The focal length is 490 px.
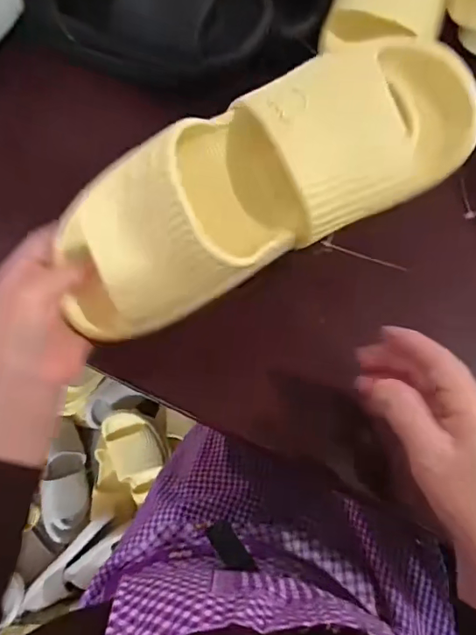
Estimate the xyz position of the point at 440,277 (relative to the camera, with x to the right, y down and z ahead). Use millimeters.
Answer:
(193, -38, 465)

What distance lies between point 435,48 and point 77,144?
395 millimetres

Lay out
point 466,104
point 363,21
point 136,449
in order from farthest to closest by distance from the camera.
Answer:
1. point 136,449
2. point 363,21
3. point 466,104

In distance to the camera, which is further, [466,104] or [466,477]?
[466,104]

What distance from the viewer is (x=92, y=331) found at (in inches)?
13.57

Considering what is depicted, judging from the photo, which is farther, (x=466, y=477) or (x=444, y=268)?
(x=444, y=268)

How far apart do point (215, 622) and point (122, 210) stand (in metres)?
0.236

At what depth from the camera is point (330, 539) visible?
517 millimetres

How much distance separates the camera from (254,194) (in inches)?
13.00

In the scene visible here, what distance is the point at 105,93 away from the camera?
0.545 m

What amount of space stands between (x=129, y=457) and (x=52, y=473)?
18.9cm

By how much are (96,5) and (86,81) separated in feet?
0.237

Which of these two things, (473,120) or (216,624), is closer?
(216,624)

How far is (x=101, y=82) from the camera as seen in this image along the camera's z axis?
540 millimetres

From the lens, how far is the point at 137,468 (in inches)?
39.69

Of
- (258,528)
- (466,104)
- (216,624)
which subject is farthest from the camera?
(258,528)

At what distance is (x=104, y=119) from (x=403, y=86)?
0.363 metres

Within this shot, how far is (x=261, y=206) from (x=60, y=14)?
0.358m

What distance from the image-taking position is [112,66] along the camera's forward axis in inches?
20.78

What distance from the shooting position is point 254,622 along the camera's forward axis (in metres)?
0.216

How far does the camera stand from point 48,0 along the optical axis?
513mm

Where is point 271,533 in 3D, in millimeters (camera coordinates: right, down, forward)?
(36, 228, 506)

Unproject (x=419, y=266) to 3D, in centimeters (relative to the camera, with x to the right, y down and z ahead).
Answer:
(17.6, -4.8, 47.1)
